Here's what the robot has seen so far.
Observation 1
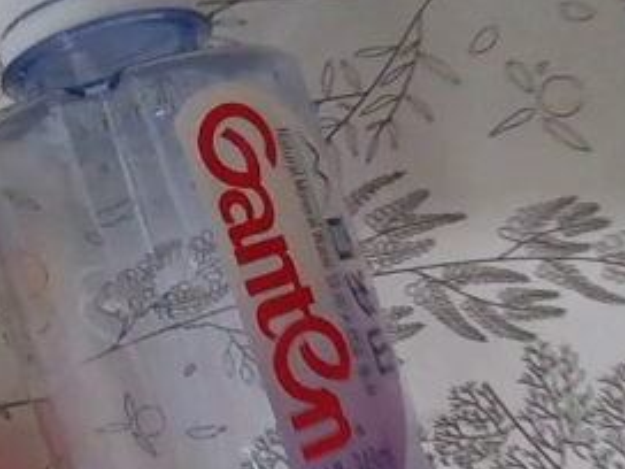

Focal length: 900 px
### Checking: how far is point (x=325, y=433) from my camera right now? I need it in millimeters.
around 115 mm

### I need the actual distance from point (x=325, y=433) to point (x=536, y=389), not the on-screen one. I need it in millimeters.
around 67 mm

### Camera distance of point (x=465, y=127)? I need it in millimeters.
around 172 mm

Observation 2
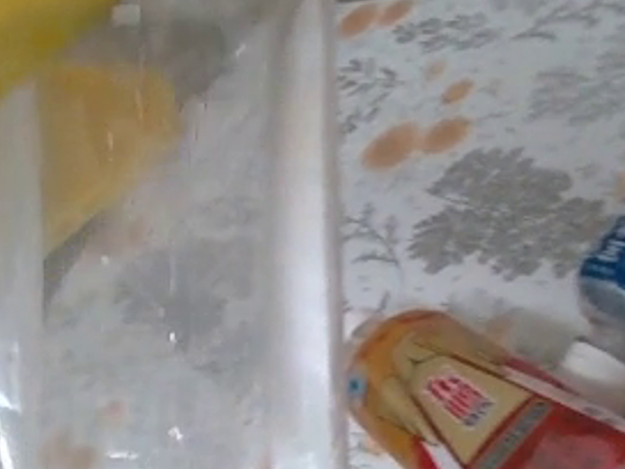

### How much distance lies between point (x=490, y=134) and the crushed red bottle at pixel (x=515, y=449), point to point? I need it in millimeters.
around 269 mm

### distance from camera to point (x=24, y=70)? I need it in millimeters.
around 132 mm

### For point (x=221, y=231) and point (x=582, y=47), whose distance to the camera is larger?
point (x=582, y=47)

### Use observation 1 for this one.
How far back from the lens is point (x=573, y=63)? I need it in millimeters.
around 173 mm

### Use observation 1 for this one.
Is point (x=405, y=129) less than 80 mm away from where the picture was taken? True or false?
false

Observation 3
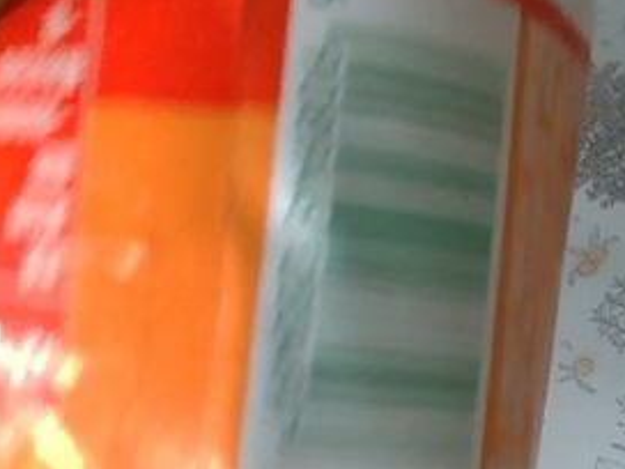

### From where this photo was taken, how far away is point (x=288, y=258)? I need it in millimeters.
around 53 mm

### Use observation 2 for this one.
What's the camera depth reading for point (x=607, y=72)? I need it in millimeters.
around 518 mm

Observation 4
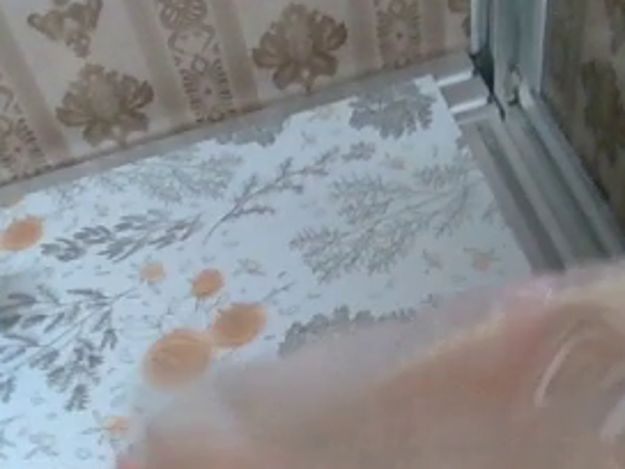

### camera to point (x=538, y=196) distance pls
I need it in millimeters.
around 572 mm

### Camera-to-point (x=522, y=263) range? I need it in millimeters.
around 525 mm

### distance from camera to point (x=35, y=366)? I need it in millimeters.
around 530 mm

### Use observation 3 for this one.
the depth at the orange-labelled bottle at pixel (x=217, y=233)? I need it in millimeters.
around 53 mm

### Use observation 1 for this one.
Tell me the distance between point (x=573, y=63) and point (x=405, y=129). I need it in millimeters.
around 34 mm

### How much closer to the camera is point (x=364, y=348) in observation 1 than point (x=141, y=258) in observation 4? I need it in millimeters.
450 mm

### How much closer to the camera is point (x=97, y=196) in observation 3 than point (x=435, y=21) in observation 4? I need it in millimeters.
602 mm

